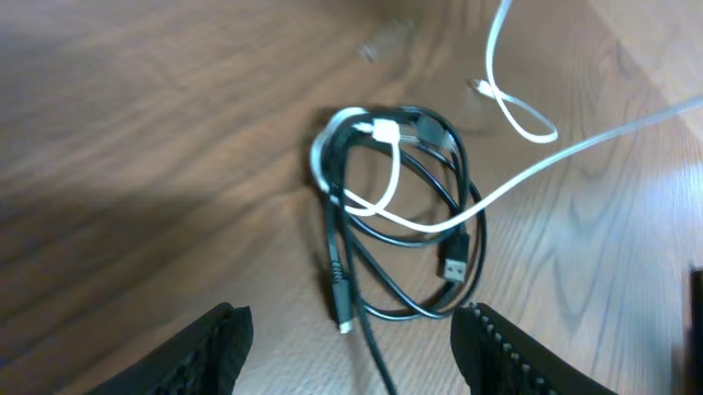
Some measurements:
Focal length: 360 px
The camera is 17.3 cm above the tabletop.
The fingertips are 8.4 cm off the tabletop.
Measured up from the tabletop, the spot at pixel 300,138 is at 0.0 cm.
